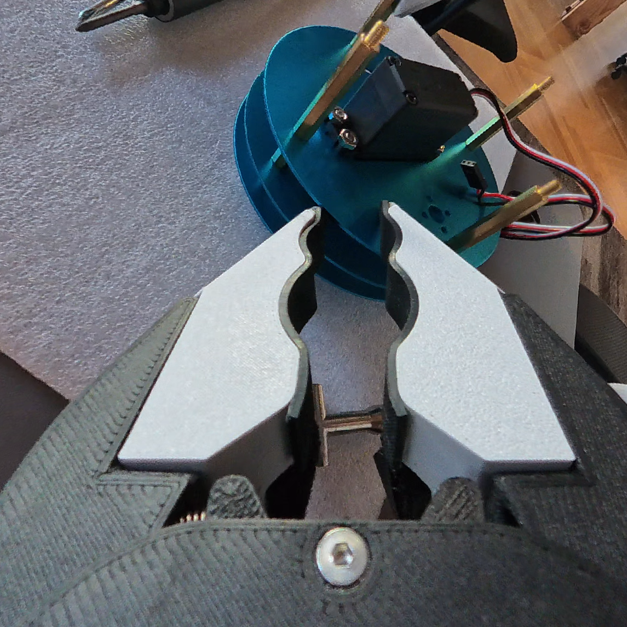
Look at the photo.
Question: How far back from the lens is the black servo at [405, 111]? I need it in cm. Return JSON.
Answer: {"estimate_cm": 13.2}

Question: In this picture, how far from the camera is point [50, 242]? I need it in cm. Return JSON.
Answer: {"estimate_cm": 14.0}

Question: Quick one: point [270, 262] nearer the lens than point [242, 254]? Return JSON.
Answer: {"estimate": true}

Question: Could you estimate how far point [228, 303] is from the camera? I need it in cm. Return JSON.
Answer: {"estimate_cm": 9.6}

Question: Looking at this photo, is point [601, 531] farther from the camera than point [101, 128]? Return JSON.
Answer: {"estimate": false}

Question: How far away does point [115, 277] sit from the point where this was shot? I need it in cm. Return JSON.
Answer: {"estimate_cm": 14.6}

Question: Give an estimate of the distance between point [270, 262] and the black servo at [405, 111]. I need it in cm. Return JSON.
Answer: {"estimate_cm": 7.1}

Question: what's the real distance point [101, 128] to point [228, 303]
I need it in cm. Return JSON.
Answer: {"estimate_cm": 10.4}

